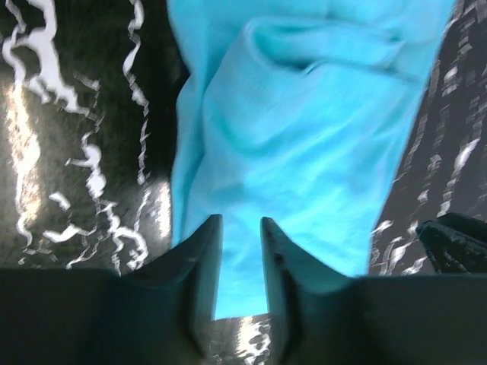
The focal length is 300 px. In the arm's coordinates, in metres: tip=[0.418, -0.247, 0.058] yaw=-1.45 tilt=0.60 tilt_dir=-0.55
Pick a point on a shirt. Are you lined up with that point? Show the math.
Shirt: at (304, 152)
Going straight down, the gripper lands at: (227, 206)
Error right in the picture: about 0.050 m
Error up in the picture: about 0.025 m
Picture right, in the arm's axes = (cos(yaw), sin(yaw)) = (cos(-1.45), sin(-1.45)) = (0.121, -0.993)
Picture up, in the arm's axes = (-sin(yaw), cos(yaw)) = (0.993, 0.121)
Move = error right * picture right + error up * picture up = 0.050 * (0.121, -0.993) + 0.025 * (0.993, 0.121) = (0.031, -0.047) m
Goal = tip + move = (0.418, -0.247) + (0.031, -0.047) = (0.449, -0.294) m
Distance to move = sqrt(0.031^2 + (-0.047)^2) = 0.056 m
Lined up (within 0.02 m)? 0.056 >= 0.02, so no
